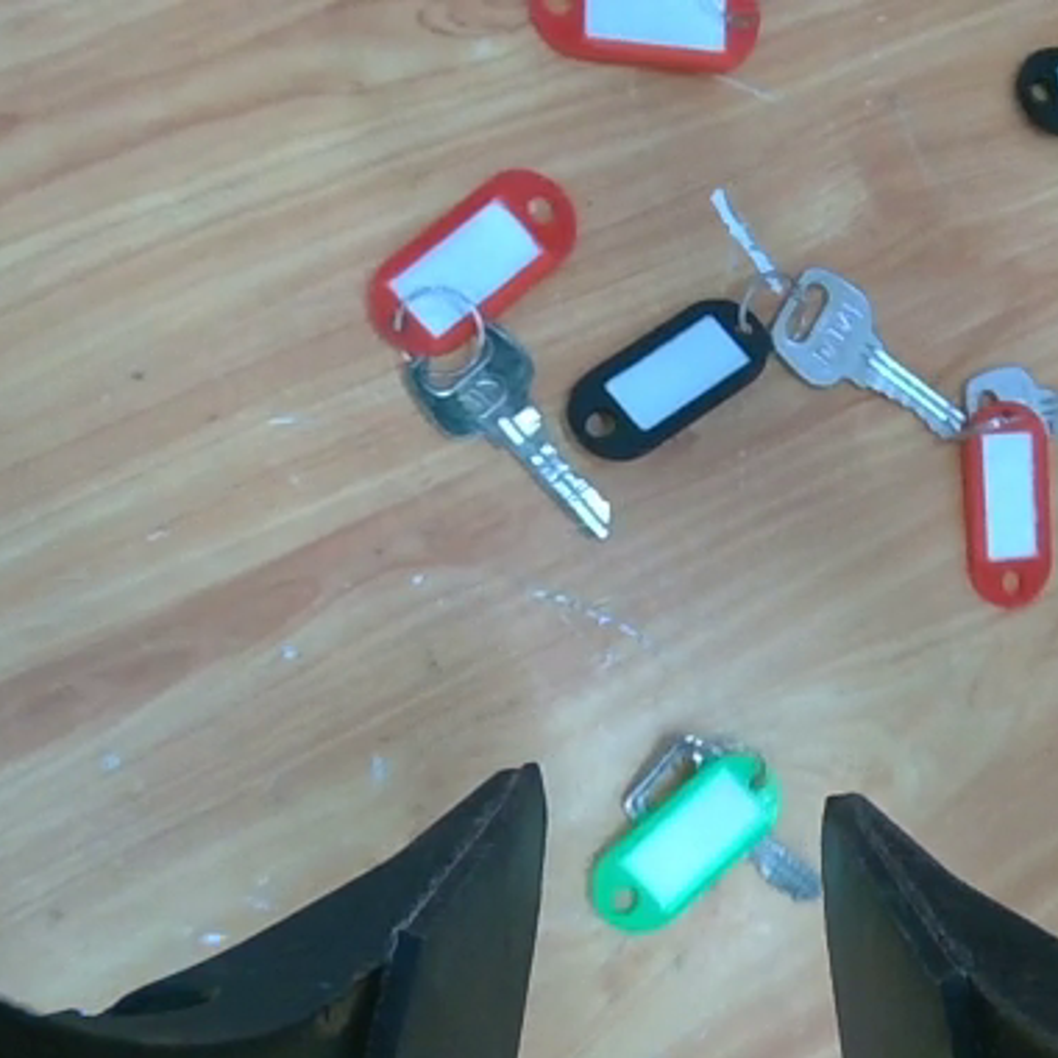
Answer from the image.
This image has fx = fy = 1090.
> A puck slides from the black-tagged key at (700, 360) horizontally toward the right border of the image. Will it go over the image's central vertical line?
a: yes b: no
b: no
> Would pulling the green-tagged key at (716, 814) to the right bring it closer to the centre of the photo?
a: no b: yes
a: no
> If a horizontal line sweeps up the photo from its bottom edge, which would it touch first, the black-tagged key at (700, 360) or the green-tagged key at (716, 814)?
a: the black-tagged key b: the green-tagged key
b: the green-tagged key
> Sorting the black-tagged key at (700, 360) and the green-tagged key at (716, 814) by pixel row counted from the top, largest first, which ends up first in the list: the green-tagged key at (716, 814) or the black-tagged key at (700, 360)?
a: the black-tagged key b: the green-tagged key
b: the green-tagged key
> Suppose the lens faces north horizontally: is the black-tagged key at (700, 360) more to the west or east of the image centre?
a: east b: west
a: east
